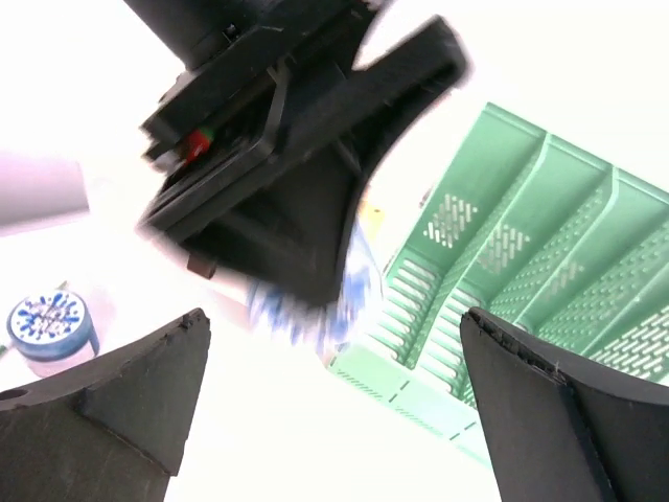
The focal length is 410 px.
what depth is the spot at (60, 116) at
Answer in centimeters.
I'd estimate 55.0 centimeters.

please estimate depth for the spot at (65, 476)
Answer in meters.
0.070 meters or so.

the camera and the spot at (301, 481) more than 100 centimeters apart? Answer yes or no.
no

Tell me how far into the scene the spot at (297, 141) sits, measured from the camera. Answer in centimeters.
That's 10.4 centimeters.

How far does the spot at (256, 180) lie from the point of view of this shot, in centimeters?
It's roughly 10.9 centimeters from the lens.

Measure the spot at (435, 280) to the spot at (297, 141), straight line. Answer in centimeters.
About 57.3 centimeters apart.

